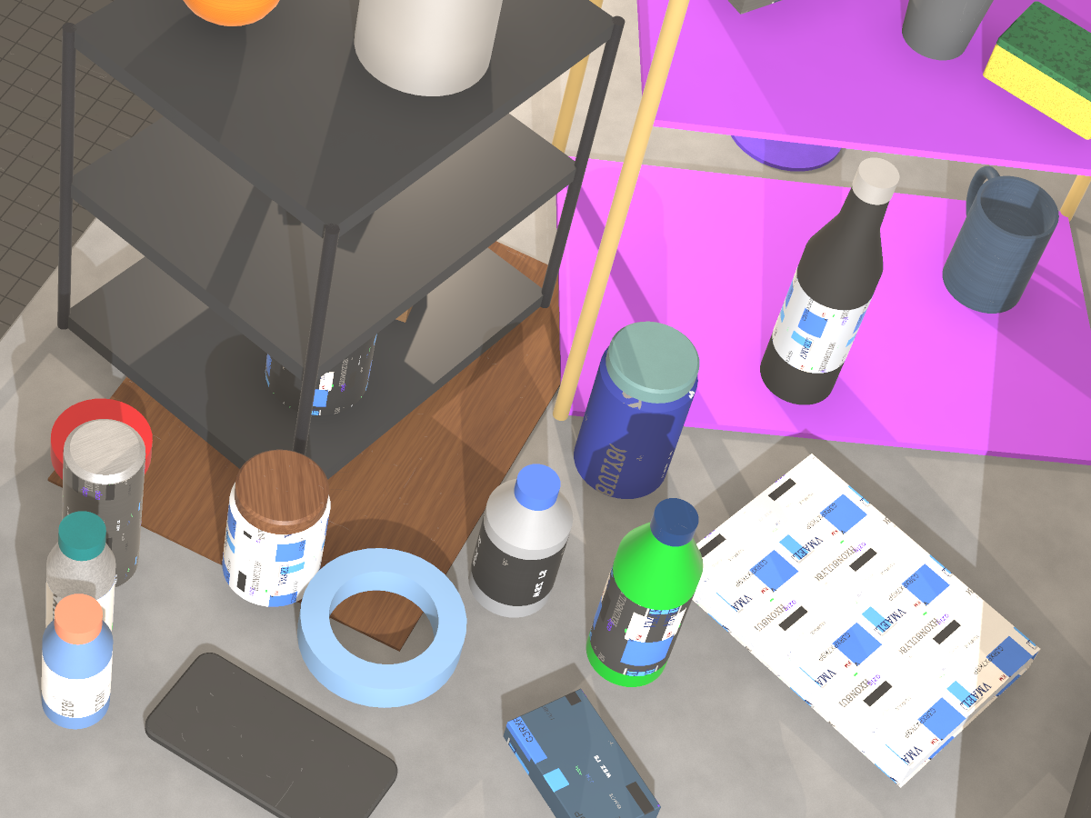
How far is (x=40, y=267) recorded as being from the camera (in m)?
2.799

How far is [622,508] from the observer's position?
1765mm

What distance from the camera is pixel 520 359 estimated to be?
1.833 m

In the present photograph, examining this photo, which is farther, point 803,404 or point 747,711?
point 803,404

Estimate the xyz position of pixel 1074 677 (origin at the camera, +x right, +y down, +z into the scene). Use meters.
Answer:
(0.387, 0.197, 1.740)

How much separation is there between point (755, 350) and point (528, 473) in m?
0.327

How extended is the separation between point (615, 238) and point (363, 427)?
0.813 feet

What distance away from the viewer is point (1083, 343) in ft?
6.367

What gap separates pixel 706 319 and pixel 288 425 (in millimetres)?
359

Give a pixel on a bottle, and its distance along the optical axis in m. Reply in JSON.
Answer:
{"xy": [646, 596], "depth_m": 1.583}

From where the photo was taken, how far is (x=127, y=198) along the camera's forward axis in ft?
5.426

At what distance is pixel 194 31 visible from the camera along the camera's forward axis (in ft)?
5.119

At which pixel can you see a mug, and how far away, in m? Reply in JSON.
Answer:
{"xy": [999, 241], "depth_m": 1.880}

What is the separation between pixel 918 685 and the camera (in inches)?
66.07

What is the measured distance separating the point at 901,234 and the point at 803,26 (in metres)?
0.377

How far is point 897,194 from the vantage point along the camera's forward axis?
2.011 m

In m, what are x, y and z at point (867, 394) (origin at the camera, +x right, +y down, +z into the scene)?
(0.253, -0.011, 1.867)

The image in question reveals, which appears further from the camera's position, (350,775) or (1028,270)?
(1028,270)

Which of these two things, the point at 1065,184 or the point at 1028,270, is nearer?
the point at 1028,270
